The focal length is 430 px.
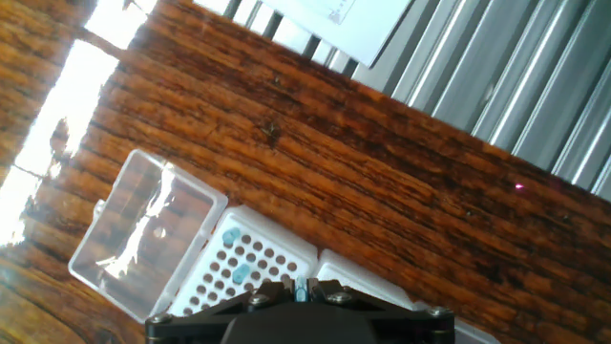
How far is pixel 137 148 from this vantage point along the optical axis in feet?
1.311

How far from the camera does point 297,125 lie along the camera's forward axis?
1.283 feet

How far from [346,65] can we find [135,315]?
280mm

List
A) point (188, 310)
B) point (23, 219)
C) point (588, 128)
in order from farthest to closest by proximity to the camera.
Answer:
point (23, 219), point (588, 128), point (188, 310)

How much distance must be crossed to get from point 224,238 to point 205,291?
4.6cm

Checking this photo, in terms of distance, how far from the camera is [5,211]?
1.330 ft

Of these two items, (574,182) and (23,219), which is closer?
(574,182)

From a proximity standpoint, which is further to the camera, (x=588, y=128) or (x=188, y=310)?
(x=588, y=128)

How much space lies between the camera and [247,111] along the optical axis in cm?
39.3

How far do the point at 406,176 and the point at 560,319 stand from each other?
18.5 centimetres

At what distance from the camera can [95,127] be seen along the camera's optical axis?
1.311 feet

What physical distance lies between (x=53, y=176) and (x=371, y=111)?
29.9 centimetres

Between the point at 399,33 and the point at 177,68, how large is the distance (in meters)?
0.203

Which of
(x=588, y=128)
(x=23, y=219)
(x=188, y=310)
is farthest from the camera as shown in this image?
(x=23, y=219)

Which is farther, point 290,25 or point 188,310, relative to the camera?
point 290,25

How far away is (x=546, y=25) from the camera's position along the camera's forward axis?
38.0cm

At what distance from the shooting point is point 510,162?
0.382m

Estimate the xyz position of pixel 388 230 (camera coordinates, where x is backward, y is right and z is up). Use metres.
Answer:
(-0.388, 0.072, -0.057)

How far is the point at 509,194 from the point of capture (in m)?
0.382

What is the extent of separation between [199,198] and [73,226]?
122mm

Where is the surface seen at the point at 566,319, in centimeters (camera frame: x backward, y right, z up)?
(-38.2, 22.8, -13.4)

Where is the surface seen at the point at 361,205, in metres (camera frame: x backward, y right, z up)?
(-0.389, 0.048, -0.034)

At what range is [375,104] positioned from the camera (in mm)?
386
